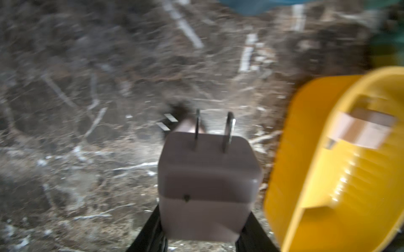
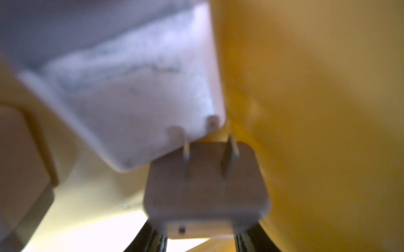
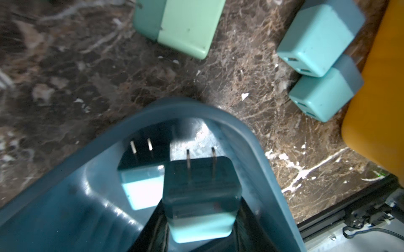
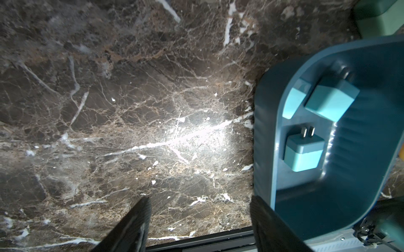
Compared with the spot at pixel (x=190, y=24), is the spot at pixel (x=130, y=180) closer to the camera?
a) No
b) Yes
a
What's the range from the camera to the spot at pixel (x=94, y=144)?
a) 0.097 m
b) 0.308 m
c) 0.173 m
c
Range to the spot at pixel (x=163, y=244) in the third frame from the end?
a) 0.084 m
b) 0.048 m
a
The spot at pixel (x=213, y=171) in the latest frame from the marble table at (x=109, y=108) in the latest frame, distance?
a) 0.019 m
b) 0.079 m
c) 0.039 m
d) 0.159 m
d
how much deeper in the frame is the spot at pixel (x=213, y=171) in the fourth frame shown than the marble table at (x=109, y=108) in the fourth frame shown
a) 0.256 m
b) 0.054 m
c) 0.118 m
b
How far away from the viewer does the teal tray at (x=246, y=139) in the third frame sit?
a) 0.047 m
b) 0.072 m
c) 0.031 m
b
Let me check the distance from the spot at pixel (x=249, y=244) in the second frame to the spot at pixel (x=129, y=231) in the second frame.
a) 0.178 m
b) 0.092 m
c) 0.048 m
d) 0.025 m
b
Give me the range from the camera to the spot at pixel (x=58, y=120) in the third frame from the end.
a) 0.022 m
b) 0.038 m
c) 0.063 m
c
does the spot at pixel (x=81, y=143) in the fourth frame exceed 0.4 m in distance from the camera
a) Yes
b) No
b
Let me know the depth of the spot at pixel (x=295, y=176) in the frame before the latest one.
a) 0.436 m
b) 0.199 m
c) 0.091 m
b
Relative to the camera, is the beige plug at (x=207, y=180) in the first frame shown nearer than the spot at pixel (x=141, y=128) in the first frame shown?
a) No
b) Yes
b
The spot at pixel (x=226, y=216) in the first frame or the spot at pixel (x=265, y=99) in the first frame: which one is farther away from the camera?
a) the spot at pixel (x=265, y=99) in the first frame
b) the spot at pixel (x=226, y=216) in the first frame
a
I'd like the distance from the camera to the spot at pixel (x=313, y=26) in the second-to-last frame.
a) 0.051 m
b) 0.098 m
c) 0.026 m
b
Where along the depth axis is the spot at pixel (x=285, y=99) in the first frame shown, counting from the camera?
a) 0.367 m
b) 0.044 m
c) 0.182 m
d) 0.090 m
c
